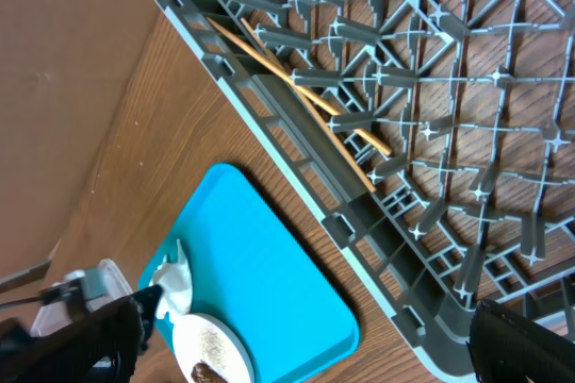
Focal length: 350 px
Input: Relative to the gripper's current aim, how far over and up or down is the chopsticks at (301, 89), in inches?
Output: left by 0.2 in, then up by 0.7 in
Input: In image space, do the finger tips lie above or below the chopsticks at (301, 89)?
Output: below
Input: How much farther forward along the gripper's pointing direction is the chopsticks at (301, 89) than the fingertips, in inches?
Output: 11.3 in
